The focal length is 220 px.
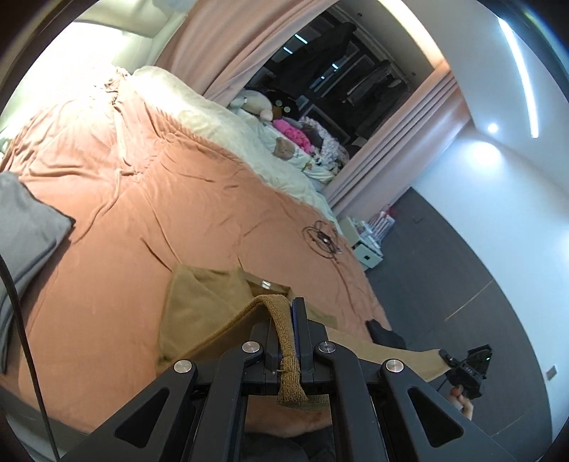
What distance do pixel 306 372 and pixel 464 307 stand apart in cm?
181.4

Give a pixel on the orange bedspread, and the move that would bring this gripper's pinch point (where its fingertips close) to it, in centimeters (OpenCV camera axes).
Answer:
[124, 213], offset (-39.6, -11.2, 29.6)

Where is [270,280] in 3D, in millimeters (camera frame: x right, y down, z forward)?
(-44, 106, 642)

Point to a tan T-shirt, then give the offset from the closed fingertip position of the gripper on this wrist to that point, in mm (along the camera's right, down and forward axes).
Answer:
(202,305), offset (-173, 93, 291)

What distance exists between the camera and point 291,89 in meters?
1.535

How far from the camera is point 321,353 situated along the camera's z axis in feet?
0.244

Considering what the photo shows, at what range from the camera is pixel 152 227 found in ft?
1.536

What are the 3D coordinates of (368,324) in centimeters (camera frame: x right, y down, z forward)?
(34.0, 32.8, 80.3)

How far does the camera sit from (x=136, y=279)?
350 mm

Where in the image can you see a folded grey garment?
[21, 242]

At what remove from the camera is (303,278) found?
763mm

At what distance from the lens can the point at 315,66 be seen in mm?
1399

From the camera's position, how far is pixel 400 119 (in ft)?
4.505

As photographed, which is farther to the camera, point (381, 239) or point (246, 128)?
point (381, 239)

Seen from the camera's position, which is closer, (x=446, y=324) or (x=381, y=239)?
(x=446, y=324)

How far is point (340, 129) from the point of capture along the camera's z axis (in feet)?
7.256

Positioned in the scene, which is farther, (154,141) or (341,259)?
(341,259)

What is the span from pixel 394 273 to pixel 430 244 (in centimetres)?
42.8

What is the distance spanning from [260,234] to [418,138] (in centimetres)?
173.7

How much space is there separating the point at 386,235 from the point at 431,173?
83.4cm
